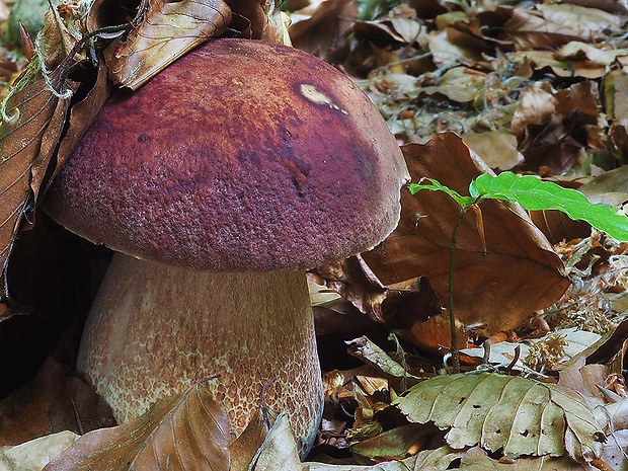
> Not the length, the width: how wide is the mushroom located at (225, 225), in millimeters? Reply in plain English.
118mm, roughly.
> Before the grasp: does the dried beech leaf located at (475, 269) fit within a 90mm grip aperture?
Yes.
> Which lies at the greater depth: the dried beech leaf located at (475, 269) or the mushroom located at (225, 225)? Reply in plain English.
The dried beech leaf.
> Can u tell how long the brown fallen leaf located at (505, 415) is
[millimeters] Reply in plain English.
That's around 63mm.
